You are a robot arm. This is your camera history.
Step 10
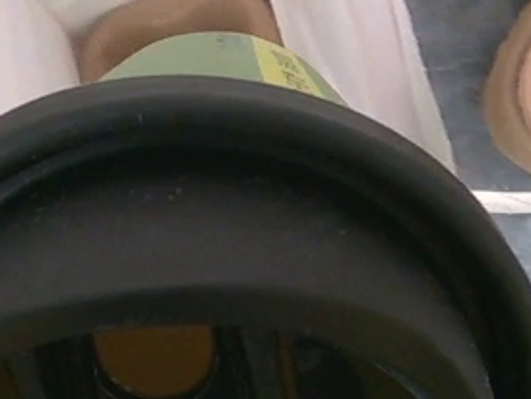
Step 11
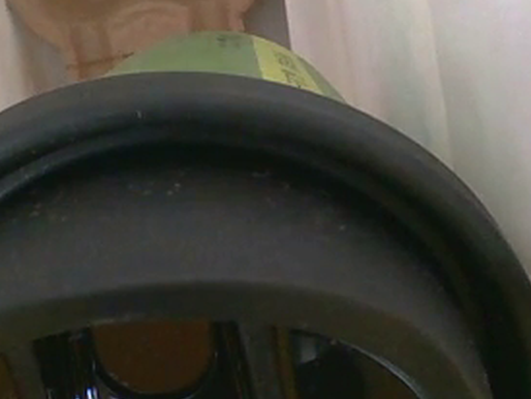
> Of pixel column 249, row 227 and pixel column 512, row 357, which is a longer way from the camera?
pixel column 512, row 357
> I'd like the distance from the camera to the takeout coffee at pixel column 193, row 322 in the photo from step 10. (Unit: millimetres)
67
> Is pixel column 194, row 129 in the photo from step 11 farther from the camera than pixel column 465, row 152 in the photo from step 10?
no
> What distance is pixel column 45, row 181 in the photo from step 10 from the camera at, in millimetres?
82
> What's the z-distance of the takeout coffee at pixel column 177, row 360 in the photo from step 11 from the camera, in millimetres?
80
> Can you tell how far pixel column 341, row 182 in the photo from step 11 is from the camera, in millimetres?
82
